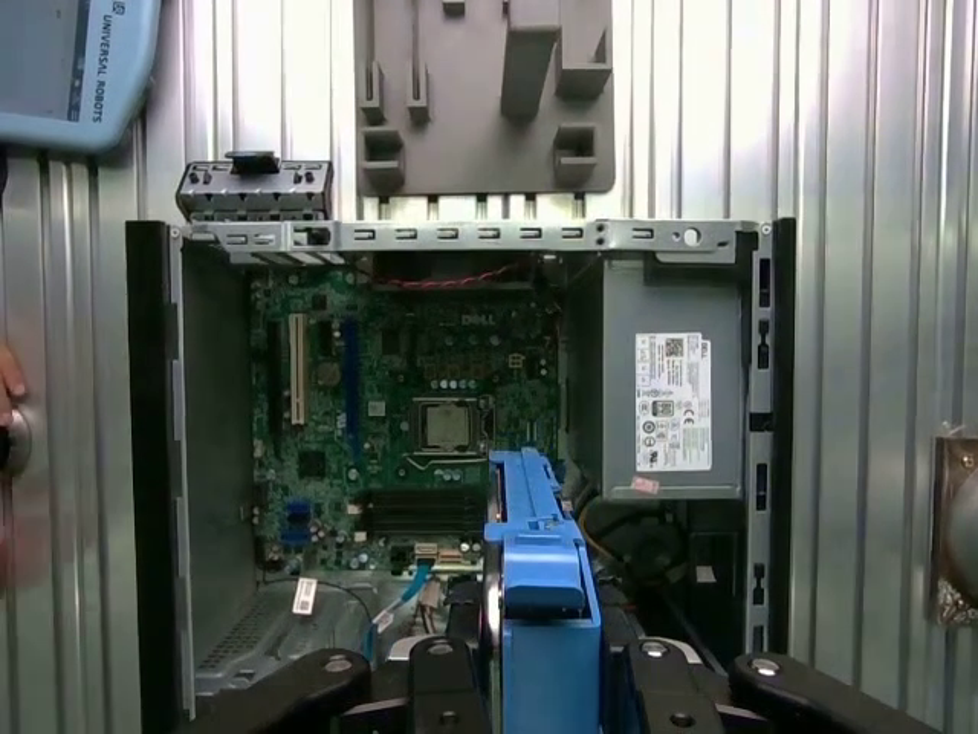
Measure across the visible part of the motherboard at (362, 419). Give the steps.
Real span ≈ 24.3 cm
Opposite edges: (254, 419), (558, 419)
Apparent span = 558 - 254 = 304 px
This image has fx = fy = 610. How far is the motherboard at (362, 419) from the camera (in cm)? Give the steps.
Depth = focal length × real span / apparent span = 610 × 24.3 / 304 = 48.8 cm
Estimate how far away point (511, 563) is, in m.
0.137
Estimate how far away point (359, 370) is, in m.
0.480
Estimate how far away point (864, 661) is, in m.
0.508
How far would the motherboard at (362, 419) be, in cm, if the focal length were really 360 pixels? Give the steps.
Depth = focal length × real span / apparent span = 360 × 24.3 / 304 = 28.8 cm
